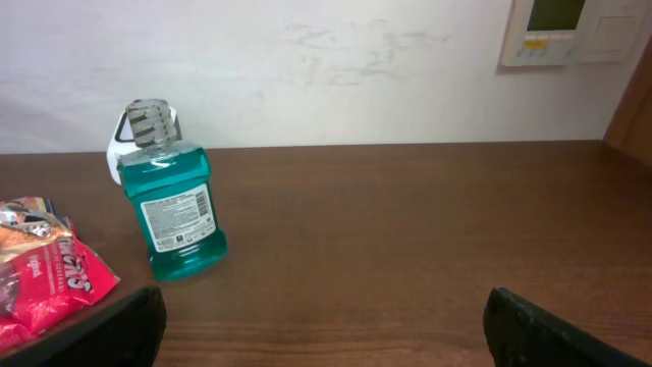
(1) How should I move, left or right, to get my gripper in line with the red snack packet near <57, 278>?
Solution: left
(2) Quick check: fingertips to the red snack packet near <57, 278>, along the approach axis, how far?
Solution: about 6.2 inches
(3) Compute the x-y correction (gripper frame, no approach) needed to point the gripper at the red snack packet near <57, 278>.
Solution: 9.4 inches to the left, 5.1 inches down
